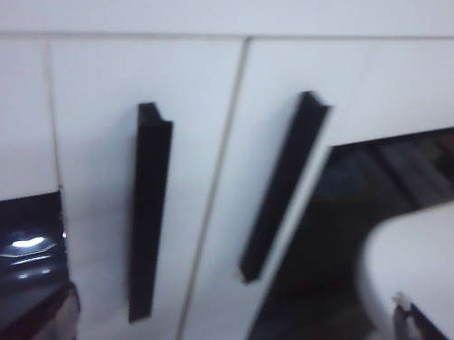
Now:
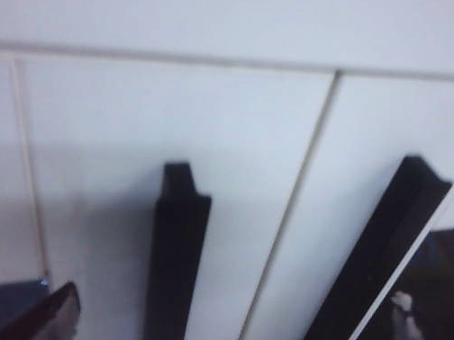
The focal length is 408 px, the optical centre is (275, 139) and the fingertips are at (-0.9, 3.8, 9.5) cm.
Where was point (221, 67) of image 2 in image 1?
[170, 39]
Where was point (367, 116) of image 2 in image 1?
[272, 66]
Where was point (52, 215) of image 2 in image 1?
[65, 144]
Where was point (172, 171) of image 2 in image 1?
[144, 108]
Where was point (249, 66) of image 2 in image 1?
[188, 37]
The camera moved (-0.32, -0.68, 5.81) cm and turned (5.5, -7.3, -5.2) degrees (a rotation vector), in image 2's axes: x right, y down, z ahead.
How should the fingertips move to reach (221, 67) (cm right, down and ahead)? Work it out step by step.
Match in image 1: (170, 39)
Lens distortion: small
With the camera's turn undone = (170, 39) rotated by (-5.5, 7.3, 5.2) degrees = (233, 75)
Shift in x = 233 - 221 = 12 px
Pixels from centre = 233 - 275 = -42 px
Depth = (focal length * move right - pixels from centre * move ahead) / shift = (408 * (-0.32) - (-42) * 5.81) / 12 = (-130.56 - (-244.02)) / 12 = 113.46 / 12 = 9.5 cm
Right of the camera = (x - centre x) * depth / focal length = (221 - 275) * 9.5 / 408 = -1.3 cm
Down from the camera = (y - centre y) * depth / focal length = (67 - 139) * 9.5 / 408 = -1.7 cm
From the fingertips = (right, down, depth) - fingertips = (-1.3, -1.7, 9.5) - (-0.9, 3.8, 9.5) = (-0.4, -5.5, 0.0) cm
Between the fingers? no
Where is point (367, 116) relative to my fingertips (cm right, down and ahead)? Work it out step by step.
Match in image 1: (272, 66)
Lens distortion: small
With the camera's turn undone = (272, 66) rotated by (-5.5, 7.3, 5.2) degrees = (329, 108)
Shift in x = 329 - 367 = -38 px
Pixels from centre = 329 - 275 = 54 px
Depth = (focal length * move right - pixels from centre * move ahead) / shift = (408 * (-0.32) - 54 * 5.81) / (-38) = (-130.56 - 313.74) / (-38) = -444.3 / (-38) = 11.7 cm
Right of the camera = (x - centre x) * depth / focal length = (367 - 275) * 11.7 / 408 = 2.6 cm
Down from the camera = (y - centre y) * depth / focal length = (116 - 139) * 11.7 / 408 = -0.7 cm
From the fingertips = (right, down, depth) - fingertips = (2.6, -0.7, 11.7) - (-0.9, 3.8, 9.5) = (3.5, -4.5, 2.2) cm
Between the fingers? no
